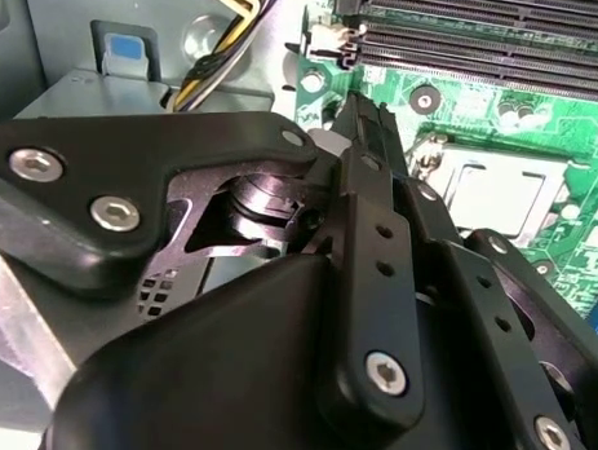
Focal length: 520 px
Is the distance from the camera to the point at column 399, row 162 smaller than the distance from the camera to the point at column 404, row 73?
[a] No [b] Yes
[b] Yes
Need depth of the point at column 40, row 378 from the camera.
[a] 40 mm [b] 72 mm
[b] 72 mm
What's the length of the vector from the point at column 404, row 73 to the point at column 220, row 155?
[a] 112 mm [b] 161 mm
[a] 112 mm
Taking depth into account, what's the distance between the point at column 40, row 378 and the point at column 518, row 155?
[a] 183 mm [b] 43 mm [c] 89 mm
[a] 183 mm
